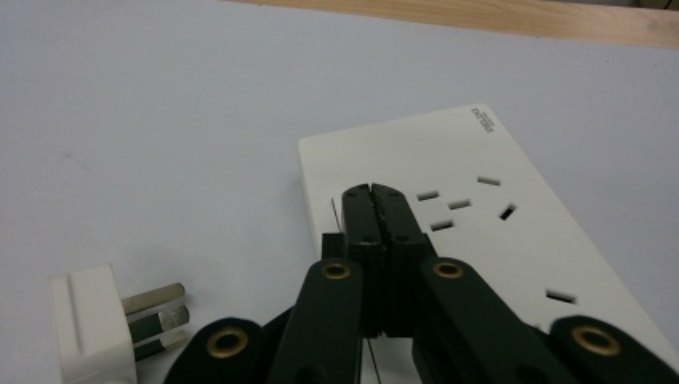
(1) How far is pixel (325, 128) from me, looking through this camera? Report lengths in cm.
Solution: 18.3 centimeters.
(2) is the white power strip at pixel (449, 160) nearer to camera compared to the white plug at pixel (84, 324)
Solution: No.
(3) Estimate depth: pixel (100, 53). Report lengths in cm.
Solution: 24.5 centimeters.
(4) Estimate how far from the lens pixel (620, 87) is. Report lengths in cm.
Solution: 18.8 centimeters.
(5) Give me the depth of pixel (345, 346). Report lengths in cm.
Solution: 5.0 centimeters.
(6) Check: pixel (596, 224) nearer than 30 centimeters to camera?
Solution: Yes.
